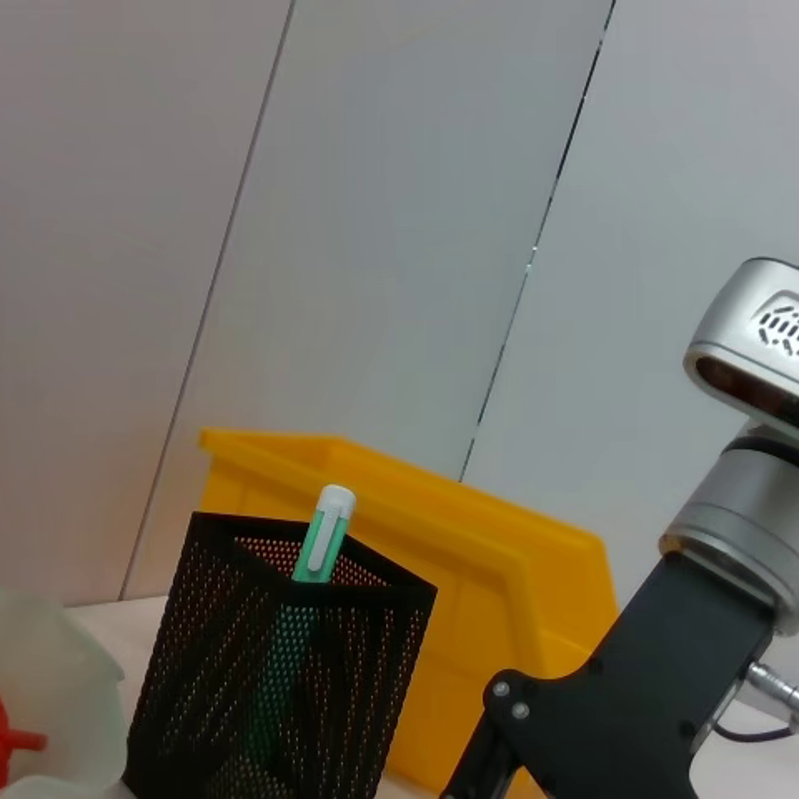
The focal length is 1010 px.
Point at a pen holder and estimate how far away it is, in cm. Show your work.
Position in the image: (282, 683)
Edges: (160, 630), (403, 700)
Apparent size = sqrt((403 - 160)^2 + (700 - 630)^2) = 253 px
Actual size ≈ 9.7 cm
Distance from the camera = focal length * actual size / apparent size = 1010 * 9.7 / 253 = 38.7 cm
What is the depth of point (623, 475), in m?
0.88
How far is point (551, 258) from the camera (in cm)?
91.8
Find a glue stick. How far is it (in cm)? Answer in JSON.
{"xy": [317, 540], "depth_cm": 41.2}
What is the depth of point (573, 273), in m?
0.91
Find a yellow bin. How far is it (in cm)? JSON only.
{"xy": [513, 583], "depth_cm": 44.3}
